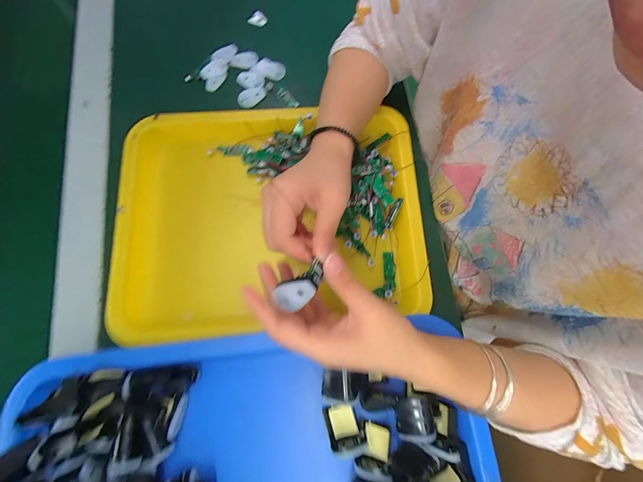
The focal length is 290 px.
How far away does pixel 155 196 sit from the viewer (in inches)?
13.15

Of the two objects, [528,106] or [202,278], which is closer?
[528,106]

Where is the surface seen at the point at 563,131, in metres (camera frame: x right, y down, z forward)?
(0.161, -0.073, 0.190)

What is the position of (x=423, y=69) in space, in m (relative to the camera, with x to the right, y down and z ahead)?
(0.104, -0.175, 0.291)

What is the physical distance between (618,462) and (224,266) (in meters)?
0.387

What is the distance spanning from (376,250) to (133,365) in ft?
0.892

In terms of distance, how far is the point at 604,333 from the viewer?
0.749 ft

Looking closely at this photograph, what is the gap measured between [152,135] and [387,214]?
11.57 inches

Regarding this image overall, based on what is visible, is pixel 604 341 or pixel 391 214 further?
pixel 391 214

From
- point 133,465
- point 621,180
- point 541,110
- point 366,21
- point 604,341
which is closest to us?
point 621,180

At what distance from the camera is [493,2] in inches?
7.90

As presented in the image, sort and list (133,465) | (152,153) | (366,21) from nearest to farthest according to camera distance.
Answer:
(133,465)
(366,21)
(152,153)

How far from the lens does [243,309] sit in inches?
12.49

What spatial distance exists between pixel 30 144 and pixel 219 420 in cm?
121.4

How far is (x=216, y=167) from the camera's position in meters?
0.359

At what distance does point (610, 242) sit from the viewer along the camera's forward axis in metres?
0.185

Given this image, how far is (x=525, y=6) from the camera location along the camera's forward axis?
18.5cm

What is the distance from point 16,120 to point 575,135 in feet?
4.749

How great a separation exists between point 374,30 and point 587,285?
11.62 inches

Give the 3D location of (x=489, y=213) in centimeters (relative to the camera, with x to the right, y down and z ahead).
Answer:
(15.9, -2.6, 26.9)

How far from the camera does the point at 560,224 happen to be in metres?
0.211

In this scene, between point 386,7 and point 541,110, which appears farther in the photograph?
point 386,7

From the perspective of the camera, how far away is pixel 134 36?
1.990ft
